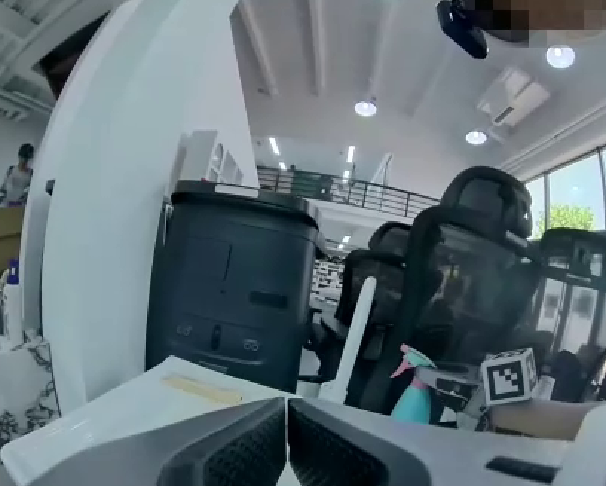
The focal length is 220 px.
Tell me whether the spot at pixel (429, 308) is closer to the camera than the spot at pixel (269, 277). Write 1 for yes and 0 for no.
1

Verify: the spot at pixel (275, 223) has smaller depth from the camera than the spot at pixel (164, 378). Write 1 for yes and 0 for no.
0

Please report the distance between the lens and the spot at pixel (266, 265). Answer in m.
0.659

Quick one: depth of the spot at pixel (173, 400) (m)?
0.345

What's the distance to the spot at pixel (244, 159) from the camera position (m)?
2.845

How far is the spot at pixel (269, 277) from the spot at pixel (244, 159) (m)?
2.572

